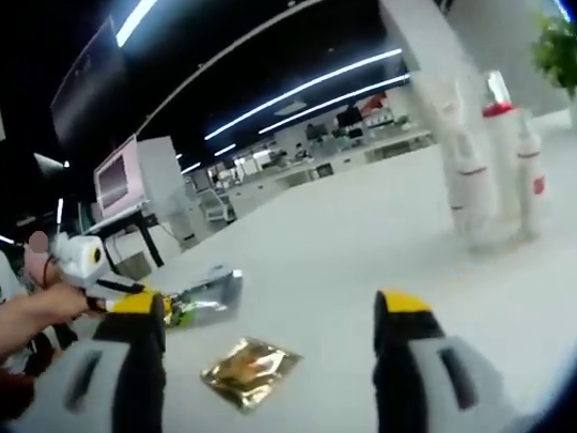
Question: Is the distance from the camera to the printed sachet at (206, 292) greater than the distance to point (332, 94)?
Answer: nope

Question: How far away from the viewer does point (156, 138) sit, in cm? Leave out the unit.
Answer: 424.4

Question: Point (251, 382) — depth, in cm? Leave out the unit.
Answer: 13.0

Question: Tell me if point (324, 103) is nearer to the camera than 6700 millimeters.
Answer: yep

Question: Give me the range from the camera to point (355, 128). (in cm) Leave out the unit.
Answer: 459.9

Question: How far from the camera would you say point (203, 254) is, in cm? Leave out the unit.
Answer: 51.2

